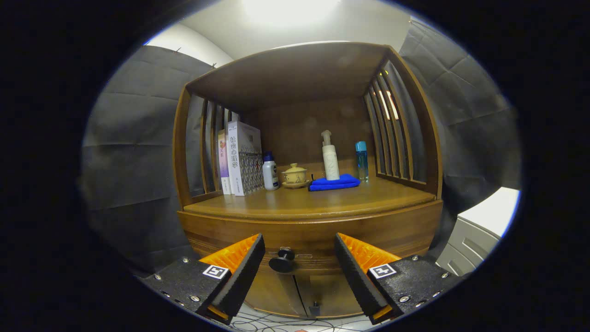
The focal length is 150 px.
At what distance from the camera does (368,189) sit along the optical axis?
1.122 ft

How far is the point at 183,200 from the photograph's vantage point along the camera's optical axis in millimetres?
282

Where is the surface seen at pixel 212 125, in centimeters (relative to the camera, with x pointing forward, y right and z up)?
(41.3, -28.2, 17.5)

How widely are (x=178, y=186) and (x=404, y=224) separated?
1.536ft

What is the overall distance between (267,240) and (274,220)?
43 mm

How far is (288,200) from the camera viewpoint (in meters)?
0.323

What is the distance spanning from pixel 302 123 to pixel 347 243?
0.537 meters

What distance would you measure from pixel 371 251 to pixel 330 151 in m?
0.409

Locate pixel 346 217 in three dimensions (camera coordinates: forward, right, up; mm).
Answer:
(210, 71, -79)

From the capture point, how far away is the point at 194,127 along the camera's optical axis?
2.810ft

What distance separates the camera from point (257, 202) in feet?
1.069

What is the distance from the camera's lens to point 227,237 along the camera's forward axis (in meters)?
0.240

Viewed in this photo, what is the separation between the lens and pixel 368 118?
20.59 inches

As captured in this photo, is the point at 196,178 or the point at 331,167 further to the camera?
the point at 196,178

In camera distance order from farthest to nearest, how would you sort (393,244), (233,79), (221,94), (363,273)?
1. (221,94)
2. (233,79)
3. (393,244)
4. (363,273)

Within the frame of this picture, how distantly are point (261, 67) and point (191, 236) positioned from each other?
51.5 cm

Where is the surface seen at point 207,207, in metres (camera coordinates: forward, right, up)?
(0.292, -0.211, -0.094)

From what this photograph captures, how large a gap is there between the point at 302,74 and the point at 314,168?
38.4cm

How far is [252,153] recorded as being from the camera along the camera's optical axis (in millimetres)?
487

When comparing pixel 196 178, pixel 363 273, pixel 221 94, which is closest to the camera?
pixel 363 273

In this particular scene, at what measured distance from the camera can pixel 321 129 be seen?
1.836 ft

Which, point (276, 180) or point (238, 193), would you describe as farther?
point (276, 180)

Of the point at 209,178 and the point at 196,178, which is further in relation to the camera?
the point at 196,178
